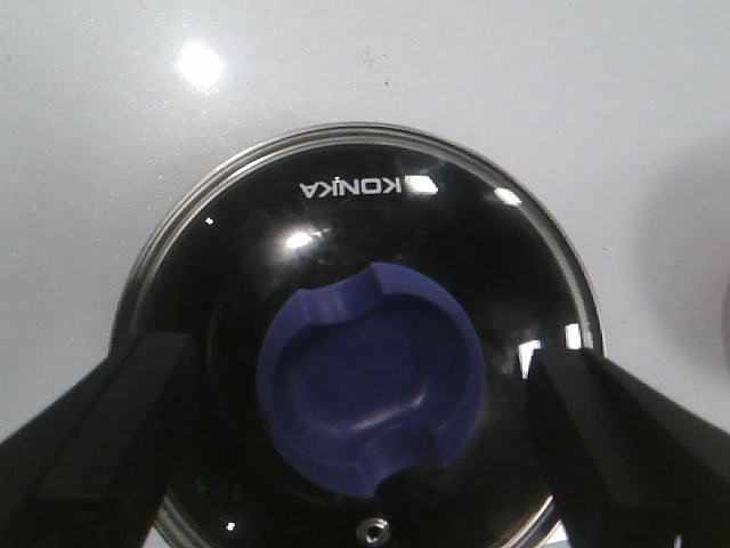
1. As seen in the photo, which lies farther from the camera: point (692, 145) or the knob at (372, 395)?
Point (692, 145).
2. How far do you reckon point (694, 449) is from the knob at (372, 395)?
82 millimeters.
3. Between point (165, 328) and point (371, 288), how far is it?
77 millimeters.
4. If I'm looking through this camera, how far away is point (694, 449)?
76 millimeters.
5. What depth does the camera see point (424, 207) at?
187 millimeters.
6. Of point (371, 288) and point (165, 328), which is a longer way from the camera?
Point (165, 328).
